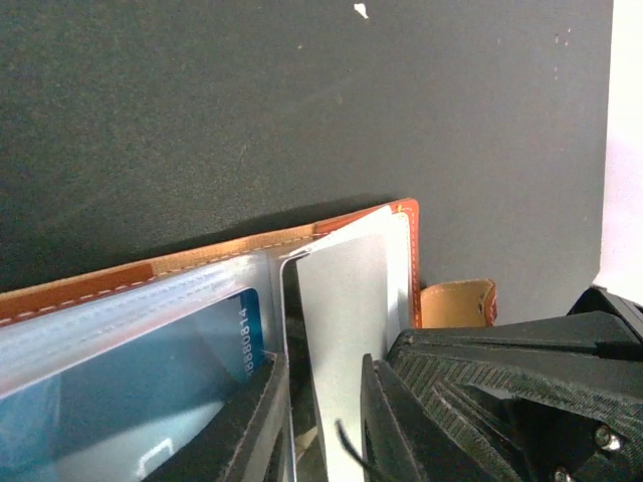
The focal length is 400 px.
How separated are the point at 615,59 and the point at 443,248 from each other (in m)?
0.531

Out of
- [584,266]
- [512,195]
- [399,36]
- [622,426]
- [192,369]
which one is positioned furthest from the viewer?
[584,266]

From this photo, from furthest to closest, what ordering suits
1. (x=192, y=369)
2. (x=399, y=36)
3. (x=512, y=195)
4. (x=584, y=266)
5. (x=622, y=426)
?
1. (x=584, y=266)
2. (x=512, y=195)
3. (x=399, y=36)
4. (x=622, y=426)
5. (x=192, y=369)

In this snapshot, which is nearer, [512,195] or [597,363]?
[597,363]

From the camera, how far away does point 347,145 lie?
0.122m

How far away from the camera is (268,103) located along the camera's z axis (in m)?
0.099

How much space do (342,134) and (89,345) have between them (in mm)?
87

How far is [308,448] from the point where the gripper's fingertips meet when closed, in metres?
0.025

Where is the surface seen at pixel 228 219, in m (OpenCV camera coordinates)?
(-0.022, -0.006, 0.093)

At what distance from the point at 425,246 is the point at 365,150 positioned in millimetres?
55

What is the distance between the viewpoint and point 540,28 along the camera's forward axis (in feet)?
0.842

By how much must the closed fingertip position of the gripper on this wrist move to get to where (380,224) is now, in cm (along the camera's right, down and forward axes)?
(1.8, -3.9, 3.3)

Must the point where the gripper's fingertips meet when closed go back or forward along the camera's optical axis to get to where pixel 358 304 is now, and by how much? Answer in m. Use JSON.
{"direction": "forward", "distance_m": 0.027}

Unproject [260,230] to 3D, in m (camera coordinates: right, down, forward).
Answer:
(-0.016, -0.003, 0.100)

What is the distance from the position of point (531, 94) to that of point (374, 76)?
0.583 feet

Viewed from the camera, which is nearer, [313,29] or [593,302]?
[313,29]

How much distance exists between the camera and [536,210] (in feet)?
0.915

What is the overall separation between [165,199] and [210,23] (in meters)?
0.040

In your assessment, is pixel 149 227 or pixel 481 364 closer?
pixel 149 227

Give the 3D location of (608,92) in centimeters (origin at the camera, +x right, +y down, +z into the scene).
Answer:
(34.6, -18.3, 47.1)

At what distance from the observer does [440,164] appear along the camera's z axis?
6.59 inches

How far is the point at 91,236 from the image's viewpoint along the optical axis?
0.072 meters

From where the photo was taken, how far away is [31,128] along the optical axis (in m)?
0.064

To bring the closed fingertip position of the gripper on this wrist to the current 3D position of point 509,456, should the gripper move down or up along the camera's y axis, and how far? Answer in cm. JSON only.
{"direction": "down", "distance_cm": 3.8}

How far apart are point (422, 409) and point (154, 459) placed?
0.164ft

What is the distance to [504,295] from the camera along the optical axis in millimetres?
240

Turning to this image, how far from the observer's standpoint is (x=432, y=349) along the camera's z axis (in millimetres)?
128
